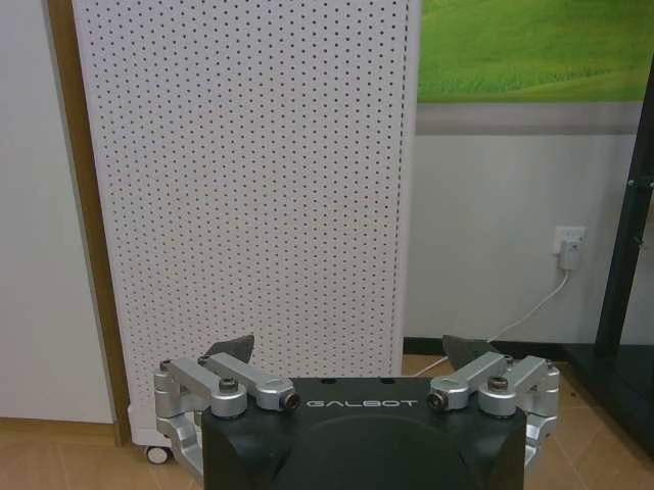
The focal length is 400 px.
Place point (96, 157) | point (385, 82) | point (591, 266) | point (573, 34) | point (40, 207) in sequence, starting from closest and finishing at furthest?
point (385, 82), point (96, 157), point (40, 207), point (573, 34), point (591, 266)

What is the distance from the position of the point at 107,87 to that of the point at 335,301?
20.79 inches

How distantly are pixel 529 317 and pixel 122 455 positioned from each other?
3.839 feet

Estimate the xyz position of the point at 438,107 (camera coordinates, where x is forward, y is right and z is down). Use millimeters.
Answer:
(1108, 306, -397)

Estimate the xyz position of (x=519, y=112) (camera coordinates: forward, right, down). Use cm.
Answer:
(109.3, 52.3, -37.8)

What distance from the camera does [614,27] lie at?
3.337ft

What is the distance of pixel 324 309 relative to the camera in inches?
28.89

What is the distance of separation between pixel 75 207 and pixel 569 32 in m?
1.23

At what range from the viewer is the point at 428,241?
121.3 centimetres

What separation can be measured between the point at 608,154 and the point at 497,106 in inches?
13.28

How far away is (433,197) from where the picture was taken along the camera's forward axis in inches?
46.31

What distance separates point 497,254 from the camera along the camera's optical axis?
1.21m

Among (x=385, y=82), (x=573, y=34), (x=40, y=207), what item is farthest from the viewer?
(x=573, y=34)

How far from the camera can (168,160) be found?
0.69 metres

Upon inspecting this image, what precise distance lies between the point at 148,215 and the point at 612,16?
1.21m

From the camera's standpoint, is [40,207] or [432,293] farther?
[432,293]

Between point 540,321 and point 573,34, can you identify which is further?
point 540,321

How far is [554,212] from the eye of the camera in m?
1.16

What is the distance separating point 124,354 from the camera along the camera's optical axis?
80.1 cm

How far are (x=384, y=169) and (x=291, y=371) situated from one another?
413 millimetres

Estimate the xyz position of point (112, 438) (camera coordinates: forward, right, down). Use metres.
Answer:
(0.912, -0.491, 0.428)

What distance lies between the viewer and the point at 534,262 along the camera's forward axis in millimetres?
1200

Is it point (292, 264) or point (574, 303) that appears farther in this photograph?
point (574, 303)
